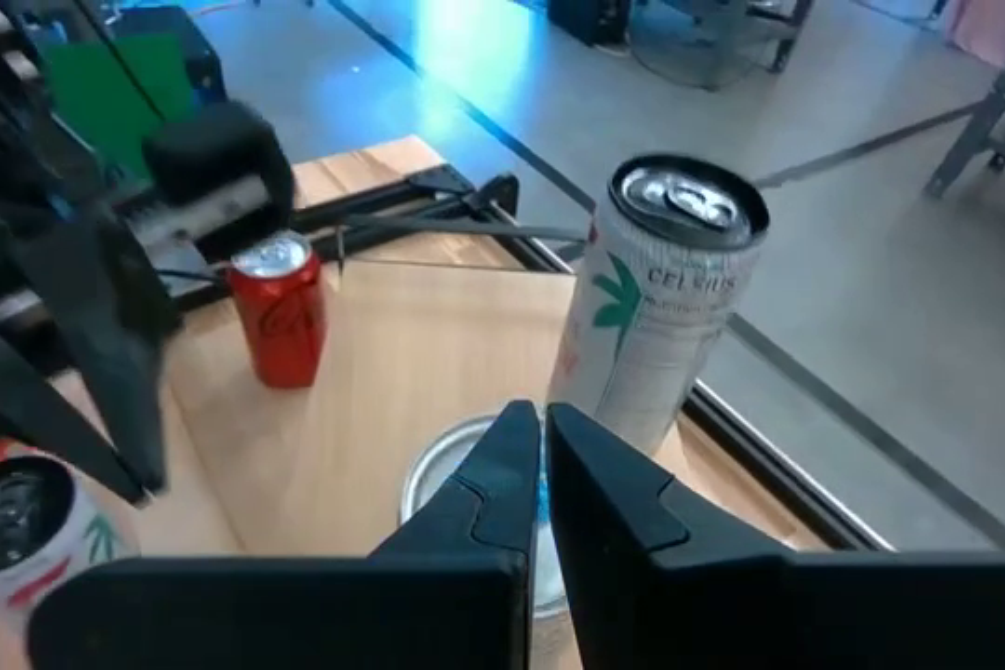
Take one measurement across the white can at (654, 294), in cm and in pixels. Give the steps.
Physical size ≈ 5.3 cm
Edge pixels: (583, 259), (723, 329)
Size in the image = sqrt((723 - 583)^2 + (329 - 259)^2) = 157 px
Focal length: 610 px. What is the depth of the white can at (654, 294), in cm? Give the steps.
Distance = focal length * physical size / size in the image = 610 * 5.3 / 157 = 20.6 cm
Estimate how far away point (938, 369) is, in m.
1.775
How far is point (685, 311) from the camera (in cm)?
19.4
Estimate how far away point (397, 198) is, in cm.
66.7
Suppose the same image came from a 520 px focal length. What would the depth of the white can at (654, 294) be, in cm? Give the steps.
Distance = focal length * physical size / size in the image = 520 * 5.3 / 157 = 17.6 cm
